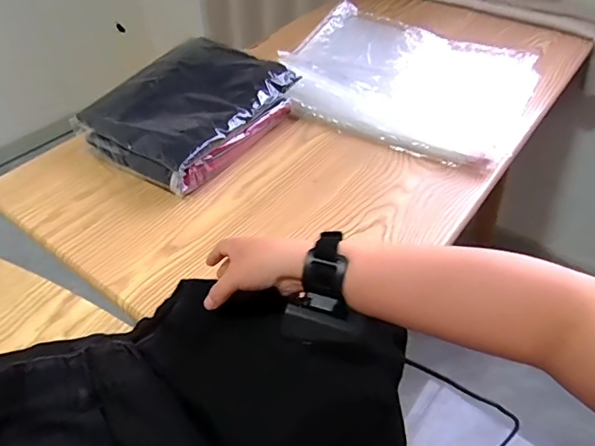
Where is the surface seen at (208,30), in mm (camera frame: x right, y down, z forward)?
(-333, -713, 1712)

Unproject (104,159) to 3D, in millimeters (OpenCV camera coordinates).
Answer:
(-294, -96, 682)

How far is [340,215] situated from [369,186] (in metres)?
0.08

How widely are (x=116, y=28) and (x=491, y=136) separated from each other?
73.99 inches

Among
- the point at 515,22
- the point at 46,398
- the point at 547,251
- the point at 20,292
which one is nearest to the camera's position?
the point at 46,398

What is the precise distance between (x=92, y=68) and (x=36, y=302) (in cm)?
193.0

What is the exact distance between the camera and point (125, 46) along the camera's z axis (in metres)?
2.10

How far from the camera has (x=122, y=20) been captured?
6.653 feet

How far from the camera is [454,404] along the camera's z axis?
1150mm

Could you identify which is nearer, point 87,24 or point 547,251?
point 547,251

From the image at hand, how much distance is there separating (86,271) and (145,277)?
0.08m

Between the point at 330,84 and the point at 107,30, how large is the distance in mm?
1672

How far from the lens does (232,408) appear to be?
41.0cm

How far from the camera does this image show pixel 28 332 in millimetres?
480

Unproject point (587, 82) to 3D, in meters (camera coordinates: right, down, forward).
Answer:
(0.710, -0.344, 1.165)

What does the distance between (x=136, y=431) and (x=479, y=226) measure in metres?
1.34

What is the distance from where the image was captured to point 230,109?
68.1 centimetres

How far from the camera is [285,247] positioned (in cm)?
39.2

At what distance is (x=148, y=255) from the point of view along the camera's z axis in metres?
0.56

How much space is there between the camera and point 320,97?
77.0 cm

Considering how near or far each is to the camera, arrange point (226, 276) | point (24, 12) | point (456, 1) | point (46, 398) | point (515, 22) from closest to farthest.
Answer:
point (46, 398)
point (226, 276)
point (515, 22)
point (456, 1)
point (24, 12)

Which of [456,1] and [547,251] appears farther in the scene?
[547,251]
